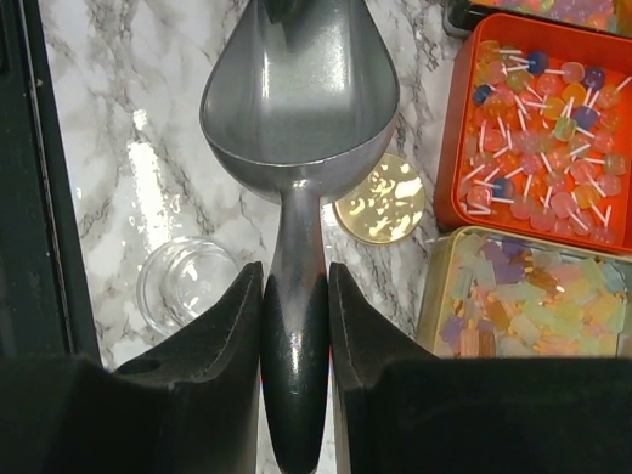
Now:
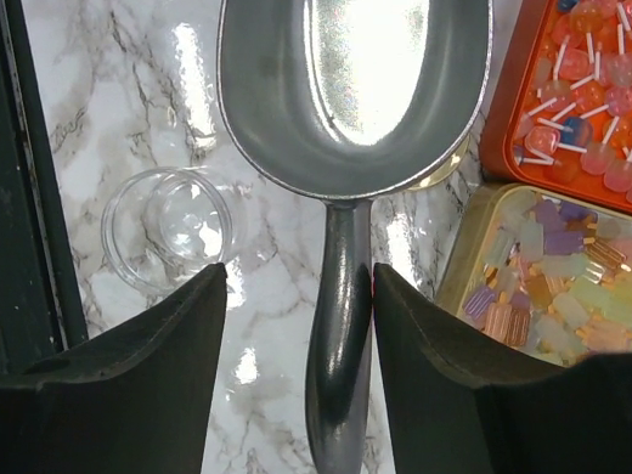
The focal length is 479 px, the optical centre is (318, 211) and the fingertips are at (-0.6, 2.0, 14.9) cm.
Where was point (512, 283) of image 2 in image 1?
[476, 312]
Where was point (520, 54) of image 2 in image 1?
[453, 134]
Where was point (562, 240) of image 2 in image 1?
[508, 271]
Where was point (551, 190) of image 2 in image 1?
[494, 228]
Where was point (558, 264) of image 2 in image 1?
[509, 291]
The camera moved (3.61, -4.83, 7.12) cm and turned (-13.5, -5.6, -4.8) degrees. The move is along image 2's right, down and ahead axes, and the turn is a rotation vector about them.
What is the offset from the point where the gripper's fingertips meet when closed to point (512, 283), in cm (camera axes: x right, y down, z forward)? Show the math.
Same point in image 1: (476, 312)
Lens distortion: small
With the camera's turn undone = (476, 312) rotated by (13.5, 5.6, 4.8) degrees = (521, 214)
Shift in y = 214 - 283 = -69 px
Pixels from centre = 214 - 211 = 3 px
Depth = (focal length * move down - pixels from centre * move ahead) / shift = (479 * (-4.83) - 3 * 7.12) / (-69) = (-2313.57 - 21.36) / (-69) = -2334.93 / (-69) = 33.8 cm
Right of the camera = (x - centre x) * depth / focal length = (512 - 318) * 33.8 / 479 = 13.7 cm
Down from the camera = (y - centre y) * depth / focal length = (283 - 211) * 33.8 / 479 = 5.1 cm
From the fingertips = (right, down, depth) - fingertips = (13.7, 5.1, 33.8) - (-0.6, 2.0, 14.9) = (14.3, 3.1, 18.9) cm
Between the fingers? no
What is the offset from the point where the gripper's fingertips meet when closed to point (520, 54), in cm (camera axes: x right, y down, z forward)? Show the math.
Same point in image 1: (453, 134)
Lens distortion: small, but the point shifts too little to triangulate reliably
Estimated depth ≈ 30.5 cm
Right of the camera ≈ 13.0 cm
Down from the camera ≈ -10.1 cm
From the fingertips = (right, down, depth) - fingertips = (13.0, -10.1, 30.5) - (-0.6, 2.0, 14.9) = (13.6, -12.1, 15.6) cm
Between the fingers? no
